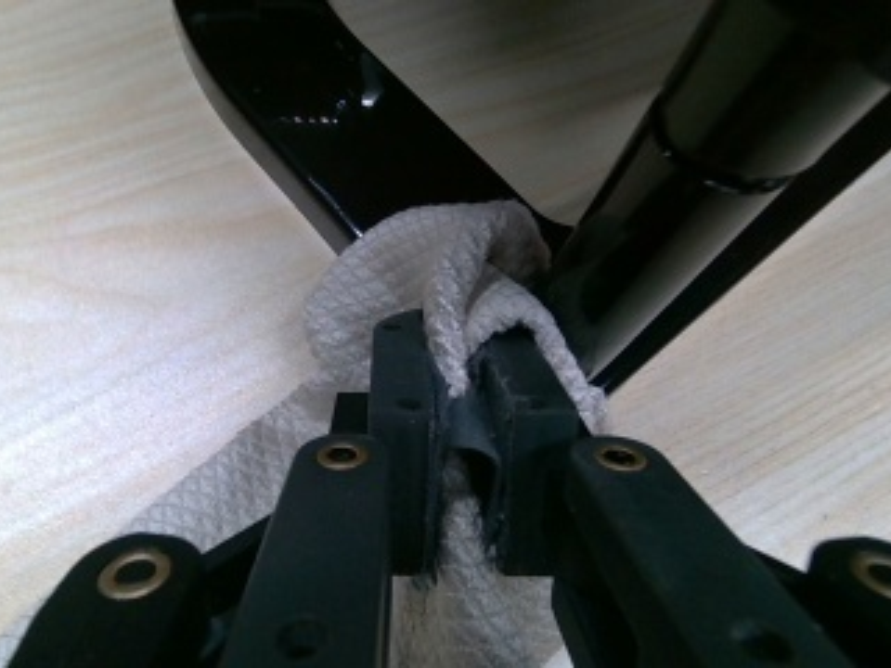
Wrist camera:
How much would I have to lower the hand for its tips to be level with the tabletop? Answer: 1.6cm
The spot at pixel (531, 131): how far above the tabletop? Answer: 0.0cm
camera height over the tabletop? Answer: 11.9cm
